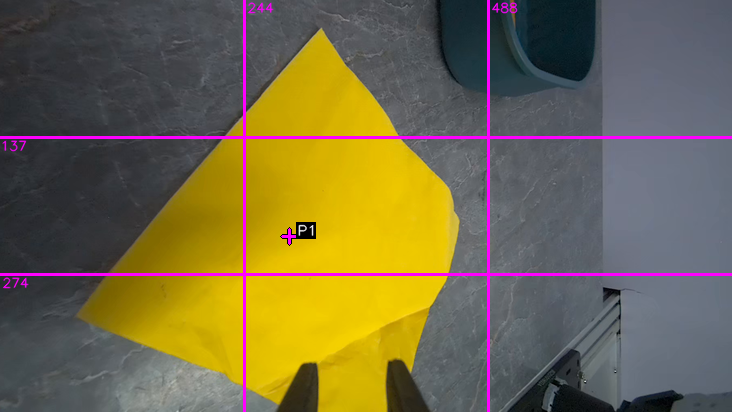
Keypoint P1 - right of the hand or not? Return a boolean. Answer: false
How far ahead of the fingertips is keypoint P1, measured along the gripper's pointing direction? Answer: 94 millimeters
